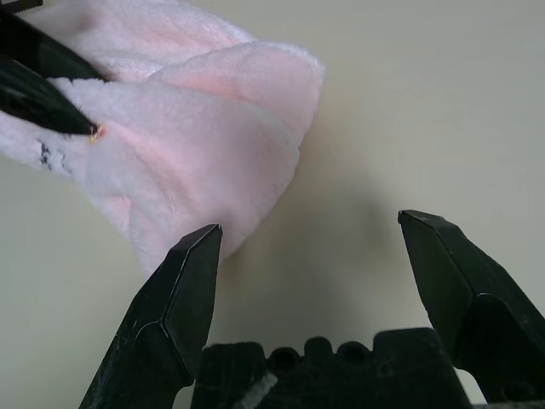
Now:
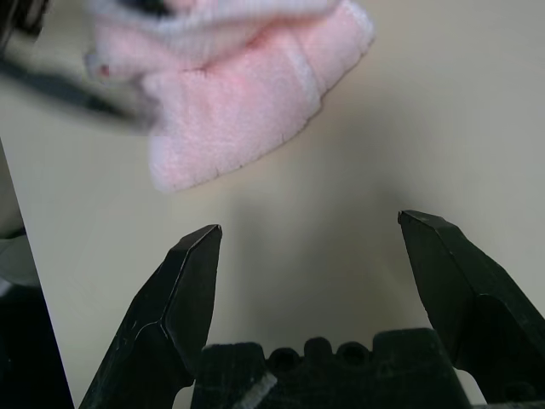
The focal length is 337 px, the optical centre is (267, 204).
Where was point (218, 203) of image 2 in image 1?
hidden
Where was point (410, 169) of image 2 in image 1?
[314, 175]
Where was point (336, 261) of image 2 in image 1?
[257, 261]
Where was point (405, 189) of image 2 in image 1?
[312, 192]
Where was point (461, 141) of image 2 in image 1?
[354, 147]
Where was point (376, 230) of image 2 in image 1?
[290, 230]
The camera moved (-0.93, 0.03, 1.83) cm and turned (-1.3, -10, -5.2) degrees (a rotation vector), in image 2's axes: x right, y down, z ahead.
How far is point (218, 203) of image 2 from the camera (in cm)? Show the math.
Match in image 1: hidden, so can't triangulate
Depth ≈ 18.5 cm
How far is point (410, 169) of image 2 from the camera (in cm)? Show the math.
Match in image 1: (314, 175)
Lens distortion: small
Corrected for the turn = (314, 175) rotated by (1.3, 10, 5.2) degrees = (379, 173)
Shift in x = 379 - 410 = -31 px
Pixels from centre = 379 - 267 = 112 px
Depth = (focal length · move right - pixels from centre · move ahead) / shift = (337 · (-0.93) - 112 · 1.83) / (-31) = (-313.41 - 204.96) / (-31) = -518.37 / (-31) = 16.7 cm
